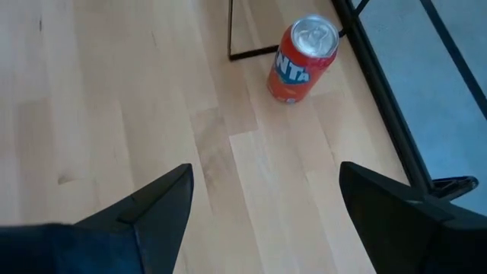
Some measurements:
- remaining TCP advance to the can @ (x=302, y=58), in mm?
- Approx. 188 mm
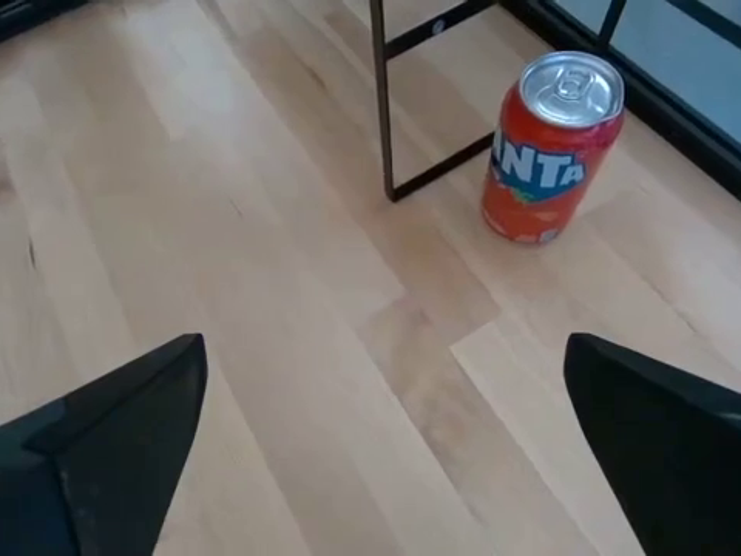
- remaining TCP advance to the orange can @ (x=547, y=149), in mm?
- Approx. 186 mm
